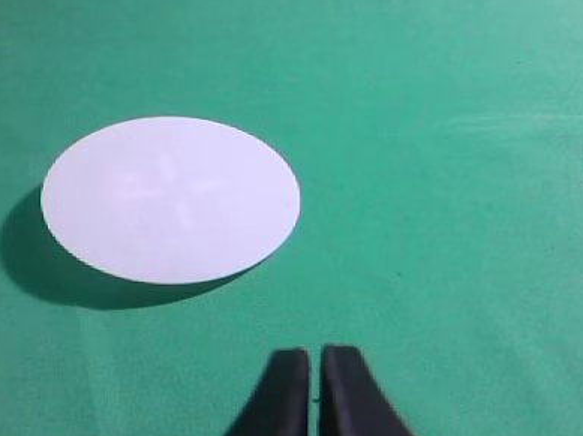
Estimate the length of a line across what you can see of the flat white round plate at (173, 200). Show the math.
True span: about 11.9 cm
Edges: (41, 200), (300, 200)
Span in pixels = 300 - 41 = 259 px
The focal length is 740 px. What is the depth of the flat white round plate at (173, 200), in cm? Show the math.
Depth = focal length * true span / span in pixels = 740 * 11.9 / 259 = 34.0 cm
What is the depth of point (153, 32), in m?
0.50
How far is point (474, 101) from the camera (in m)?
0.42
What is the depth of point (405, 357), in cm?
28.3
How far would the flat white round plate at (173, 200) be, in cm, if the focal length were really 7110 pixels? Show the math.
Depth = focal length * true span / span in pixels = 7110 * 11.9 / 259 = 326.7 cm
